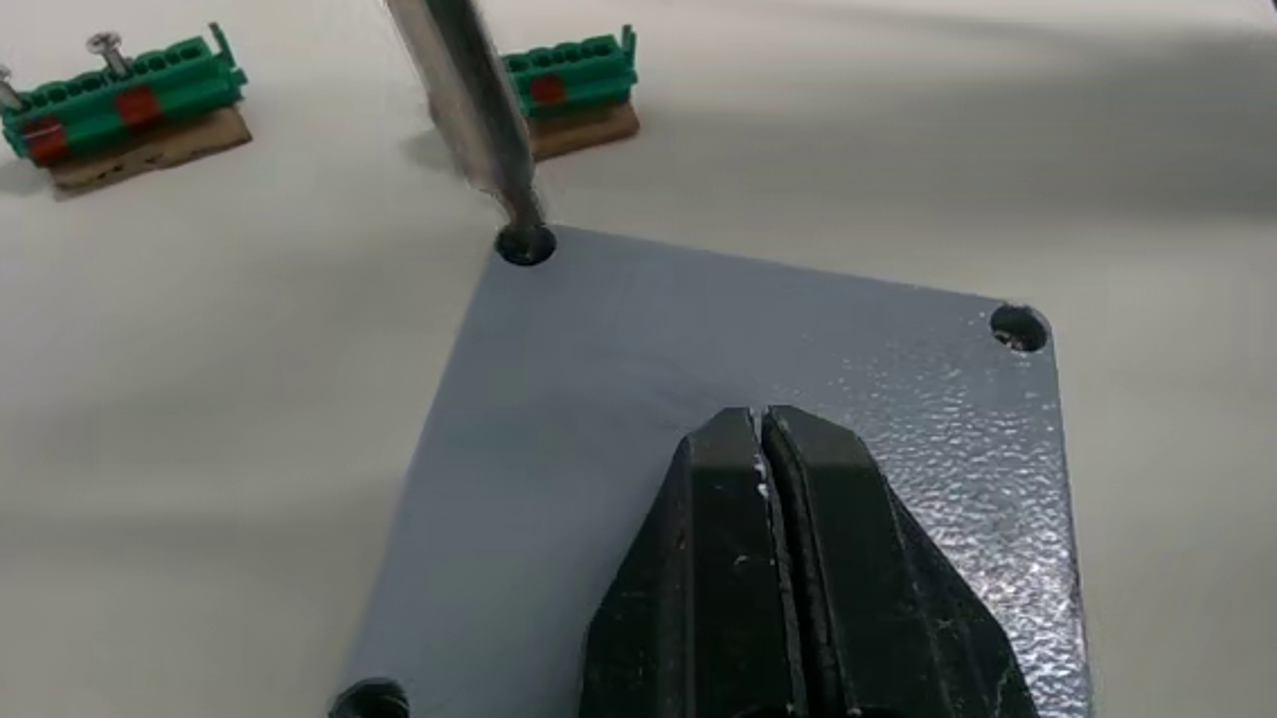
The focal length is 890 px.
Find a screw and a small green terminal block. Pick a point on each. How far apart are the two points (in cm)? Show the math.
Screw: pixel (104, 43), depth: about 18.3 cm
Small green terminal block: pixel (570, 77), depth: about 19.4 cm
Offset across the image: about 9.6 cm
Depth offset = 19.4 - 18.3 = 1.1 cm
Distance = sqrt(offset across the image^2 + depth offset^2) = sqrt(9.6^2 + 1.1^2) = 9.7 cm
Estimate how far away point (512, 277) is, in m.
0.110
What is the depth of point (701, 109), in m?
0.210
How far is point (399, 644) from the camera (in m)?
0.085
